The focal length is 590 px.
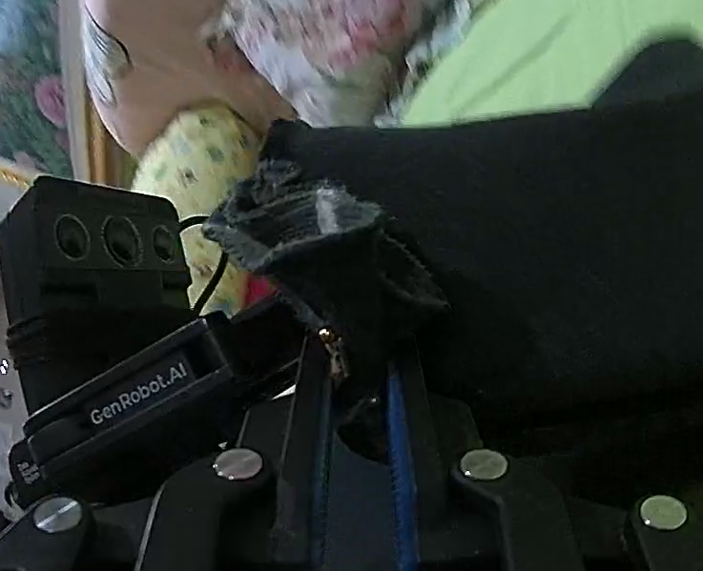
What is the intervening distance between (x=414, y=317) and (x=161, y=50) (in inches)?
28.44

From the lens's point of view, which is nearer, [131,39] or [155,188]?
[131,39]

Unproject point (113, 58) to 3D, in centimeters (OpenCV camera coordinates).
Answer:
(-33.8, -30.9, 73.2)

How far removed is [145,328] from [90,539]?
0.506 ft

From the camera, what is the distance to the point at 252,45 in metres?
0.615

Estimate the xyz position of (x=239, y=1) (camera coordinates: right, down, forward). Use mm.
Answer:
(-123, -304, 575)

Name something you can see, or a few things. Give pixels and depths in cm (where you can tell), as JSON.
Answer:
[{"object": "pants", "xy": [627, 257]}, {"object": "small yellow patterned pillow", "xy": [198, 153], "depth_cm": 79.8}]

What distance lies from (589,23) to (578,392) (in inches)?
9.30

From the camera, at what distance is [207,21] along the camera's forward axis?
0.651 metres

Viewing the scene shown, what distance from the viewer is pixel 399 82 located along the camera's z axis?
52.4 centimetres

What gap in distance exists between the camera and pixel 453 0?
417mm

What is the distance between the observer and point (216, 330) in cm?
14.3

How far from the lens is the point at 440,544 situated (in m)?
0.073

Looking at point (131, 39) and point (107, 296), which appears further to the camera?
point (131, 39)

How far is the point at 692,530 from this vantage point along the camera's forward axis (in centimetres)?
6.5

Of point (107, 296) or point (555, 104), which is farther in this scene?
point (555, 104)

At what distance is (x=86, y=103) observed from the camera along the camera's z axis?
1.236 metres

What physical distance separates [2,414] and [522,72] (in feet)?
11.050
